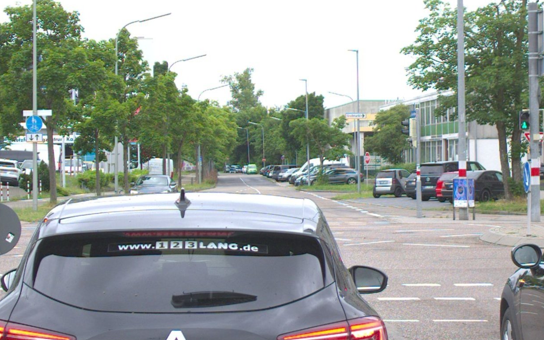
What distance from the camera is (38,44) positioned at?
182 ft

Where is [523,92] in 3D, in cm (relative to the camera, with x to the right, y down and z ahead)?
(959, -293, 5779)

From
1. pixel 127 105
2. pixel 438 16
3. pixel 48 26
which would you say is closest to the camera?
pixel 48 26

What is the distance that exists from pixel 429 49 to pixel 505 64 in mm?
2984

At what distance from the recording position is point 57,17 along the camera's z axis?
2199 inches

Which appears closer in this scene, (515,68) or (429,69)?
(515,68)

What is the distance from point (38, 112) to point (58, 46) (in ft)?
10.5

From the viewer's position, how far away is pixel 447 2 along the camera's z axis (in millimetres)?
59132

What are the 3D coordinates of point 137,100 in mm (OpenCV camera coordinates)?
(-6166, -3147, 69441)

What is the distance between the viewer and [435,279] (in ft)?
70.7

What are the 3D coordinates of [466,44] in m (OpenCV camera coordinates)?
(7.42, -4.73, 57.77)

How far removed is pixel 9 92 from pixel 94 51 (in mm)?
4820

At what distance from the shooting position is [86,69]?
5466 centimetres

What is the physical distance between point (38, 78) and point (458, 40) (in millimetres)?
15641

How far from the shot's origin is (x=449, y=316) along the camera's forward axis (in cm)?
1663

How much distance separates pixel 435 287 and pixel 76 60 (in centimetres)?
3600

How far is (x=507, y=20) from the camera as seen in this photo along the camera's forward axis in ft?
186

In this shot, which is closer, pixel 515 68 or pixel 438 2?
pixel 515 68

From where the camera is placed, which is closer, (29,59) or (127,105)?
(29,59)

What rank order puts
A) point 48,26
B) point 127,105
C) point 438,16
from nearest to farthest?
1. point 48,26
2. point 438,16
3. point 127,105

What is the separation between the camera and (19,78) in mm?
54798

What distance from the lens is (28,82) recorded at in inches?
2162

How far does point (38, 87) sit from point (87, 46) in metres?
2.55
